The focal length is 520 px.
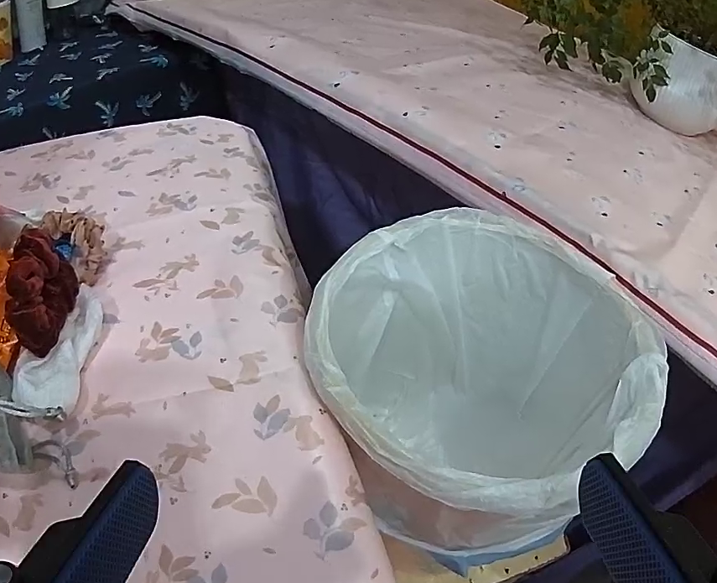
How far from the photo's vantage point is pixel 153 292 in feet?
1.170

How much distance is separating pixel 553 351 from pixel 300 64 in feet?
1.443

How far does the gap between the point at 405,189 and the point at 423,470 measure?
541 mm

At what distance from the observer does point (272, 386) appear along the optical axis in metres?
0.306

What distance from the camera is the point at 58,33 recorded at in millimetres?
896

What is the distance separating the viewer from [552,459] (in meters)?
0.422

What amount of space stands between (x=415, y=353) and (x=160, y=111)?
2.152ft

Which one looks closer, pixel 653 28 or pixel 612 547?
pixel 612 547

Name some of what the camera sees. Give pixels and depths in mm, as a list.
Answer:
- trash bin (478, 345): 501 mm

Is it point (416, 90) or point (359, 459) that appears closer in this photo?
point (359, 459)

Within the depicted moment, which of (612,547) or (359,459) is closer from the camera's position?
(612,547)

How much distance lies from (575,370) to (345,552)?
278 millimetres

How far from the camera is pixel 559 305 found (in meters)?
0.429

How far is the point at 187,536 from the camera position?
0.779 feet

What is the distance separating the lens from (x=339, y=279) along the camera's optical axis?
1.179 feet

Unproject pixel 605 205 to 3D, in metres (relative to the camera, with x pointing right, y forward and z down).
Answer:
(0.226, 0.437, -0.081)

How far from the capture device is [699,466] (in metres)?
0.520

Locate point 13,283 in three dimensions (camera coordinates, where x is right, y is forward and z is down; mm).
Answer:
(-202, 257, -7)
